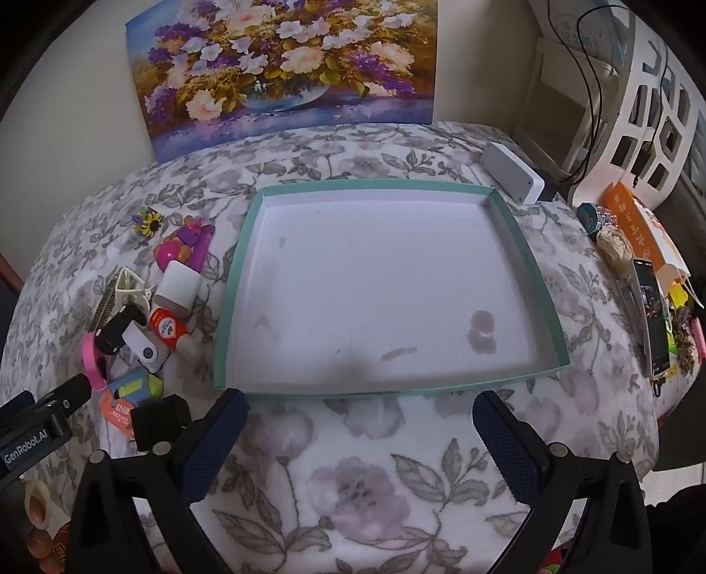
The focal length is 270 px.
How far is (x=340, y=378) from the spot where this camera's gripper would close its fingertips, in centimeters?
7.9

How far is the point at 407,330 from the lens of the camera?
223mm

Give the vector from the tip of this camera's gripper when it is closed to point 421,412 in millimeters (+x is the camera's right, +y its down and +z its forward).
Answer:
(47, 40, 64)

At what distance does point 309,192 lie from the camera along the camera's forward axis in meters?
0.287

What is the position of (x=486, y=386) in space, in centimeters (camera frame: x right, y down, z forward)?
(10.4, 6.1, 19.7)

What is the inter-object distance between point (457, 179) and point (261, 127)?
36.7cm

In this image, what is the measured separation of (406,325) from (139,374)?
0.826 ft

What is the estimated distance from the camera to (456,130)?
1.379 ft

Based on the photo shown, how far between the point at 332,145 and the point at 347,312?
0.994 feet

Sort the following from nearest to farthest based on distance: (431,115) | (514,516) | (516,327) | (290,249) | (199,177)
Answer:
(514,516), (516,327), (290,249), (199,177), (431,115)

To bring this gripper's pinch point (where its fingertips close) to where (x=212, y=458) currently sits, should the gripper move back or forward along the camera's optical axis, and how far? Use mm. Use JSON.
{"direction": "back", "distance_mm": 59}

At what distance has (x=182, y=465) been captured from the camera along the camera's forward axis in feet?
0.182

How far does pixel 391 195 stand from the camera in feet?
0.971

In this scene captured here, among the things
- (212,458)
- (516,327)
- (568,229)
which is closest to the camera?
(212,458)

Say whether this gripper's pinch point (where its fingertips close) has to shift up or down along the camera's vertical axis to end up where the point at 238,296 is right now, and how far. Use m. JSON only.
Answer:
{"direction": "up", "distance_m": 0.049}

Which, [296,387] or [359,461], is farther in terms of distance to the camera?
[296,387]

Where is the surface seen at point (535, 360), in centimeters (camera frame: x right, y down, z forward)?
(16.2, 4.5, 20.7)

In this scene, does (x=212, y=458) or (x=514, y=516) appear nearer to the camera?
(x=212, y=458)

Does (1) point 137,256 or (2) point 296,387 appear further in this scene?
(1) point 137,256

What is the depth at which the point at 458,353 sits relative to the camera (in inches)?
8.37

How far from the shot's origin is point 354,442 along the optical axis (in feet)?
0.601

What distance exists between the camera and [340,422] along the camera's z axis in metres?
0.190

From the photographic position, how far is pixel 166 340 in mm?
205

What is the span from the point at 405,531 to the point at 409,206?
32.0 centimetres

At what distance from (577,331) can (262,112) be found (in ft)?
1.930

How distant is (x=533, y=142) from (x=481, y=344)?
1.764ft

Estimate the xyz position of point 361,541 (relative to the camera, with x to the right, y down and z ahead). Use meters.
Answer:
(0.003, 0.167, 0.144)
